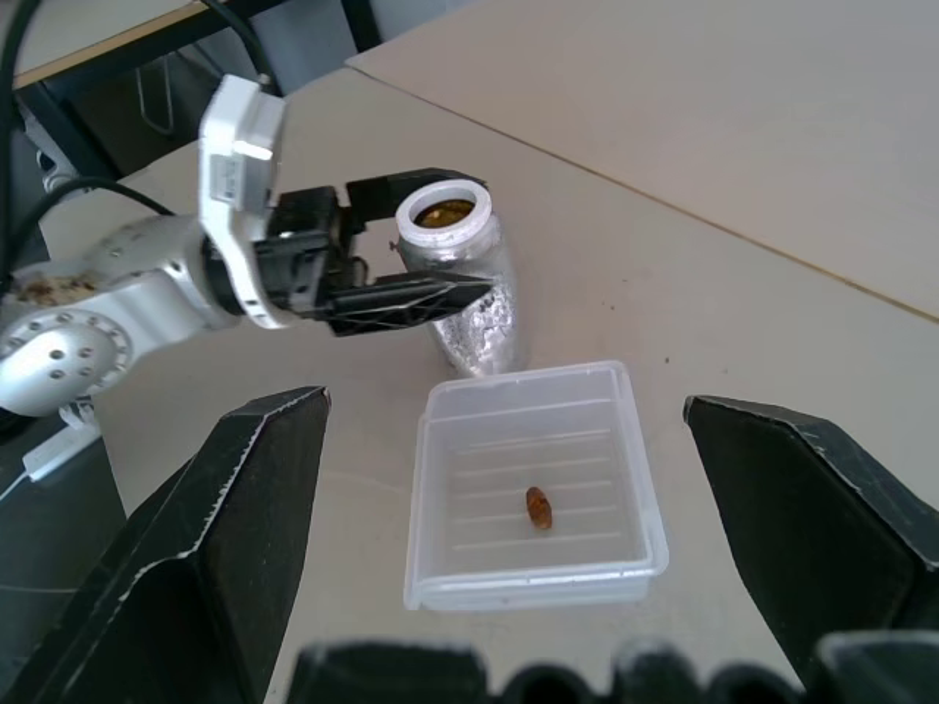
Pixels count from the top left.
Operator: How far should the jaws open to grab the box, in cm?
Robot: 10.9 centimeters
